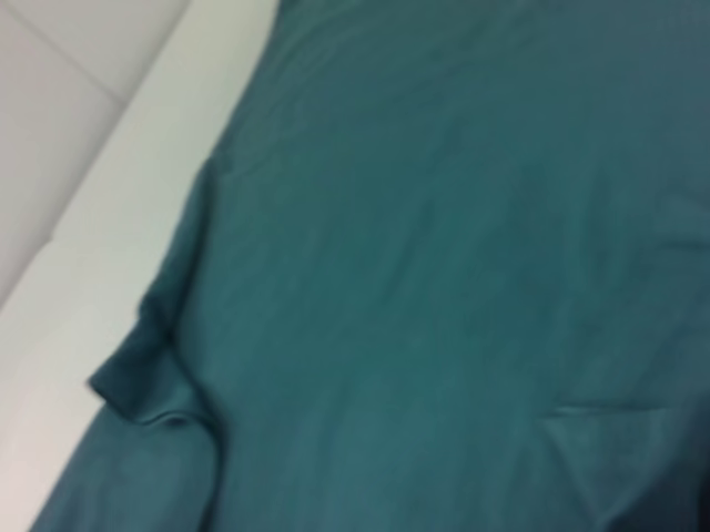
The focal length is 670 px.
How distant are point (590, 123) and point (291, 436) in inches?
8.49

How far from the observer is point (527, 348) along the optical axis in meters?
0.281

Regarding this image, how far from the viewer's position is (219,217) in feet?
1.749

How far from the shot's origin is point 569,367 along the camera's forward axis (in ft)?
0.866

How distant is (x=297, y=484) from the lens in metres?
0.320

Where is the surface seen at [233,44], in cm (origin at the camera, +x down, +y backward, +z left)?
(-25.6, -77.2, 14.6)

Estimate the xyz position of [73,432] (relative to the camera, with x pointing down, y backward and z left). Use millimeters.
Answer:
(119, -493, 209)

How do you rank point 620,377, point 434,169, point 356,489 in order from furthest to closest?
point 434,169
point 356,489
point 620,377

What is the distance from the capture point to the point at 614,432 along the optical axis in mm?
239

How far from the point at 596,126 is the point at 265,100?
14.11 inches

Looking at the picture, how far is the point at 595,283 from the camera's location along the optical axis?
27.8 cm

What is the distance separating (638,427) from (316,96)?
39.4 centimetres

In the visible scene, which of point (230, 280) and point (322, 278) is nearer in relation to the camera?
point (322, 278)

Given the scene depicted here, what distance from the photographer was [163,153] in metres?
0.716

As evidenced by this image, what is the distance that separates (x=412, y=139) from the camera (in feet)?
1.401

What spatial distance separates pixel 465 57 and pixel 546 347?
239 mm

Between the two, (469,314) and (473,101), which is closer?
(469,314)

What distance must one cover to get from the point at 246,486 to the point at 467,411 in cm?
12.8

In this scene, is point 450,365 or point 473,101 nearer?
point 450,365

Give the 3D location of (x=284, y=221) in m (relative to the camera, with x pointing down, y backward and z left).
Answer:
(-0.033, -0.468, 0.053)

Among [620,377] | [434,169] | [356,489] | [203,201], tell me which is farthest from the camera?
[203,201]

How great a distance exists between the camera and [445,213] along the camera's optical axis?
1.194 ft

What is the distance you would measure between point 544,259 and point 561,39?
0.156 m
